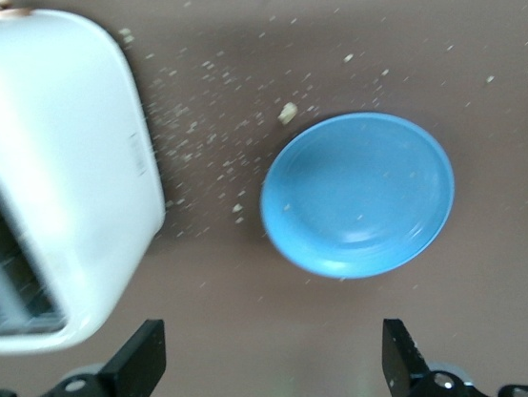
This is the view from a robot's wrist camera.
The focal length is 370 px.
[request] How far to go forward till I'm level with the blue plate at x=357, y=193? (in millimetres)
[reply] 238 millimetres
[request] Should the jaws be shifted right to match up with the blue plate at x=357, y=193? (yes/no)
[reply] Yes
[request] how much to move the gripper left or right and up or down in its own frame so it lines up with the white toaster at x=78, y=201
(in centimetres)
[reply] 13.2 centimetres left, 4.6 centimetres up
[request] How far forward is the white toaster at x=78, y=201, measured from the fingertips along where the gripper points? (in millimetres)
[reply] 77 millimetres
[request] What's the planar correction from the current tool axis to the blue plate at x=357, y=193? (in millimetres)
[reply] 73 millimetres right, 35 millimetres up
